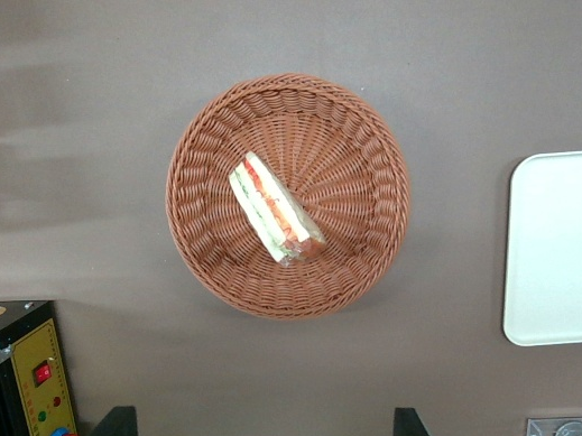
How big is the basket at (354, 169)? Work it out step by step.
True size ≈ 29.3 cm
Edges: (287, 74), (287, 318)
Size in the image = 318 - 74 = 244 px
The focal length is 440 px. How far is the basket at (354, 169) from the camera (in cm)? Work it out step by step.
Depth = focal length * true size / size in the image = 440 * 29.3 / 244 = 52.8 cm
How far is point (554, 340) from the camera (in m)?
0.61
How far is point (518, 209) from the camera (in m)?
0.57
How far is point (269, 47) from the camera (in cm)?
52.6
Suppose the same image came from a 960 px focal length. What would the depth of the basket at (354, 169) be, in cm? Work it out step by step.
Depth = focal length * true size / size in the image = 960 * 29.3 / 244 = 115.3 cm
